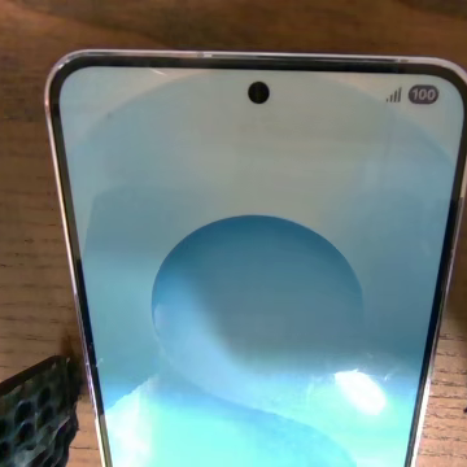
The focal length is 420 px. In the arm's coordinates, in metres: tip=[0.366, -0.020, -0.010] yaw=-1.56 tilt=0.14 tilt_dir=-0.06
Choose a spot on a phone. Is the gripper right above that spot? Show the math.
Phone: at (261, 169)
Spot straight below the gripper: (272, 382)
Offset right in the picture ≈ -0.001 m
Offset up in the picture ≈ 0.050 m
Picture right, in the arm's axes = (cos(yaw), sin(yaw)) = (cos(-1.56), sin(-1.56)) = (0.011, -1.000)
Picture up, in the arm's axes = (-sin(yaw), cos(yaw)) = (1.000, 0.011)
Move = offset right · picture right + offset up · picture up = -0.001 · (0.011, -1.000) + 0.050 · (1.000, 0.011) = (0.050, 0.002) m
Target = tip + move = (0.366, -0.020) + (0.050, 0.002) = (0.416, -0.018) m
Distance to move = √(0.050² + 0.002²) = 0.050 m
Lined up (within 0.02 m)? 0.050 ≥ 0.02, so no
